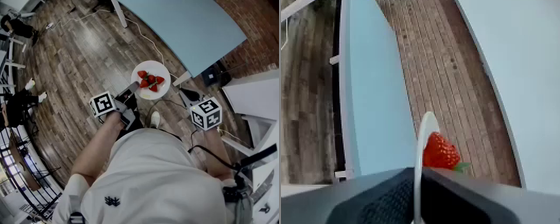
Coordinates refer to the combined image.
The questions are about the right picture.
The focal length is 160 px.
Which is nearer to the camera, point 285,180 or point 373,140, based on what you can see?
point 373,140

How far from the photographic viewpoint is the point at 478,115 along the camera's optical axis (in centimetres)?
117.1

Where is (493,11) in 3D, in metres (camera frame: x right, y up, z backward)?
(0.635, 0.846, -1.136)

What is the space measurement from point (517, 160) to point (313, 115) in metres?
1.549

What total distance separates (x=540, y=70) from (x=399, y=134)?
1.083 m

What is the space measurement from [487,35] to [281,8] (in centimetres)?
168.6

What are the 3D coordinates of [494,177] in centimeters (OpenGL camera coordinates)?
(53.3, -48.5, -108.1)

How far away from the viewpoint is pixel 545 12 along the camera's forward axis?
102.3cm

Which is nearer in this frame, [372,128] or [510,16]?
[372,128]

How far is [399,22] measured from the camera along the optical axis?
1437 millimetres

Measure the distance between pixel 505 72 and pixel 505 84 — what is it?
3.50 inches

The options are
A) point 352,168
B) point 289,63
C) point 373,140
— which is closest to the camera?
point 352,168

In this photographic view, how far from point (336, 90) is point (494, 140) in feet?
4.787

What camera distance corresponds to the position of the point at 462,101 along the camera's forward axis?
1.210 m

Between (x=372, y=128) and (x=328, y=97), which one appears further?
(x=328, y=97)

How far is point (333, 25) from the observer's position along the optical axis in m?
1.586

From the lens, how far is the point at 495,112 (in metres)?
1.148

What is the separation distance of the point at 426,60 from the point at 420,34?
0.289 m

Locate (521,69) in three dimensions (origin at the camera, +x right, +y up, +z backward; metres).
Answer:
(0.737, 0.293, -1.029)

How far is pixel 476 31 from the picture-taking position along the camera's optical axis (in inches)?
44.99

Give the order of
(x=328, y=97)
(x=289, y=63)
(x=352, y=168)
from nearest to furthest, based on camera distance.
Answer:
(x=352, y=168) < (x=289, y=63) < (x=328, y=97)

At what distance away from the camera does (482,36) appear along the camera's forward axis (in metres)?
1.127

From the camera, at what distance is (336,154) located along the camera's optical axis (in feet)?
4.369
